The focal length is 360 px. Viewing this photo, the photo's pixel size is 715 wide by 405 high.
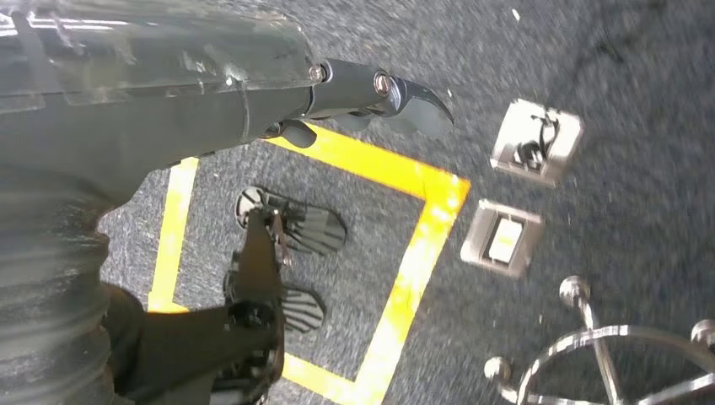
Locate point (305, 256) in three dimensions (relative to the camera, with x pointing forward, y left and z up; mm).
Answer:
(750, 108, -116)

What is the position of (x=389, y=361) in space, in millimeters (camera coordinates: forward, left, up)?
(755, -65, -337)

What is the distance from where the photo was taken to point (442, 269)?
68.7 centimetres

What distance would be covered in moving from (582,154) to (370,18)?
0.423 m

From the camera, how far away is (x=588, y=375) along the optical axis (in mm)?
659

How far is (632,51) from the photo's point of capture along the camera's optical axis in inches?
21.67

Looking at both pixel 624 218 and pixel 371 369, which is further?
pixel 371 369

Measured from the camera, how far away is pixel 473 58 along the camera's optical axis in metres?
0.604

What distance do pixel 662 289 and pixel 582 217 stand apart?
0.587 ft

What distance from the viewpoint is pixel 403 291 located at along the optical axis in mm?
715

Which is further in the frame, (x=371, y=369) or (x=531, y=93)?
(x=371, y=369)

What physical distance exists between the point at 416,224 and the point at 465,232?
0.089m

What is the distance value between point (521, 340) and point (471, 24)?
0.572m

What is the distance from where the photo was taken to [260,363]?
0.340 metres

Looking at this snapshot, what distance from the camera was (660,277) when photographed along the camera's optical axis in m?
0.601

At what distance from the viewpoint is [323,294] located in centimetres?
75.9

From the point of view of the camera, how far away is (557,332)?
25.95 inches

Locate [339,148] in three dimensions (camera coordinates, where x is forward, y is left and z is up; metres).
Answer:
(0.691, 0.035, 0.096)

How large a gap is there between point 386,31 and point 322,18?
0.120 meters

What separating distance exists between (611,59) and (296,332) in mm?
770

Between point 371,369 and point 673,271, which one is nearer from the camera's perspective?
point 673,271
